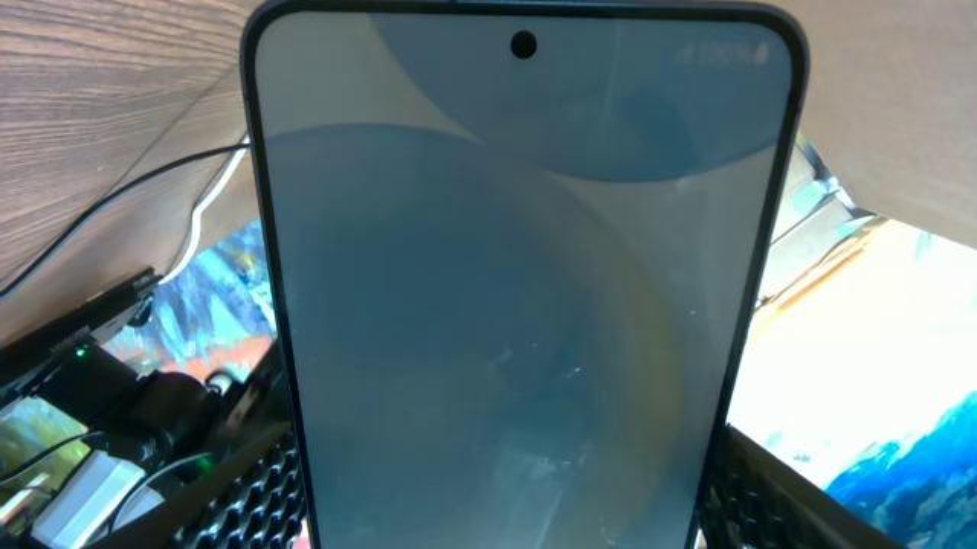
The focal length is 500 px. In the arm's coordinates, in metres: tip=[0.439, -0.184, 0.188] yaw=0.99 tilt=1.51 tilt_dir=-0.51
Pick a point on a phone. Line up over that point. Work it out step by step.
Phone: at (521, 153)
Going straight down, the gripper lands at: (457, 430)
Offset right in the picture ~ 0.045 m
Offset up in the picture ~ 0.003 m
Picture right, in the arm's axes = (cos(yaw), sin(yaw)) = (cos(0.99), sin(0.99)) = (0.549, 0.836)
Picture up, in the arm's axes = (-sin(yaw), cos(yaw)) = (-0.836, 0.549)
Move = offset right * picture right + offset up * picture up = 0.045 * (0.549, 0.836) + 0.003 * (-0.836, 0.549) = (0.022, 0.039) m
New position = tip + move = (0.439, -0.184) + (0.022, 0.039) = (0.461, -0.145) m
Distance to move = sqrt(0.022**2 + 0.039**2) = 0.045 m
Lined up before moving (within 0.02 m)? 0.045 >= 0.02, so no
